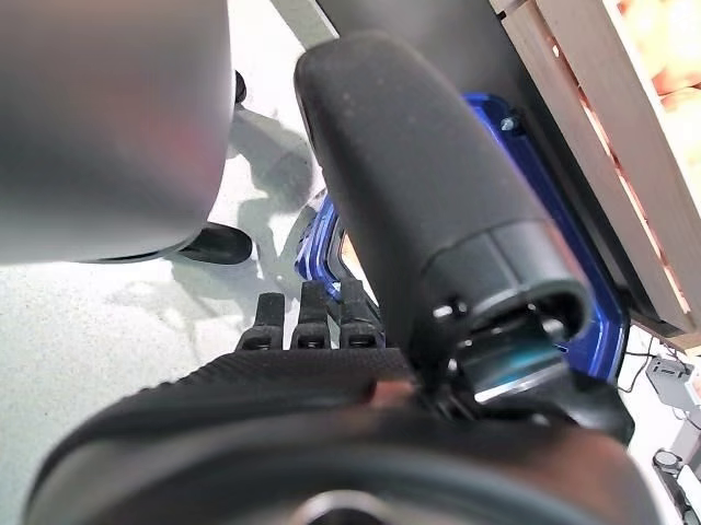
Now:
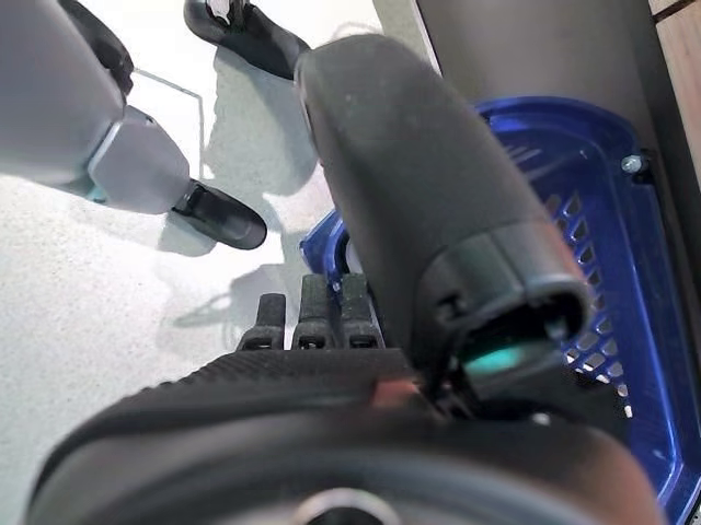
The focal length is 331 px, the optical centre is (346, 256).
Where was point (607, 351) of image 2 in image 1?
hidden
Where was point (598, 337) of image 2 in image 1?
hidden
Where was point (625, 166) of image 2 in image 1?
[503, 127]
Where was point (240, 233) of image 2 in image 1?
[228, 252]
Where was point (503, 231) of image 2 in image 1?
on the gripper
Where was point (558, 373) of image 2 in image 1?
on the gripper
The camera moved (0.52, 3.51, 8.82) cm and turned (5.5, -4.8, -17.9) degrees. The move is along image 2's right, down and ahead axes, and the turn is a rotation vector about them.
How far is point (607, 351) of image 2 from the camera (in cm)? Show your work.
Match in image 1: hidden, so can't triangulate
Depth by eye ≈ 34.6 cm
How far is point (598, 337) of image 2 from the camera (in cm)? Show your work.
Match in image 1: hidden, so can't triangulate
Depth by eye ≈ 34.5 cm
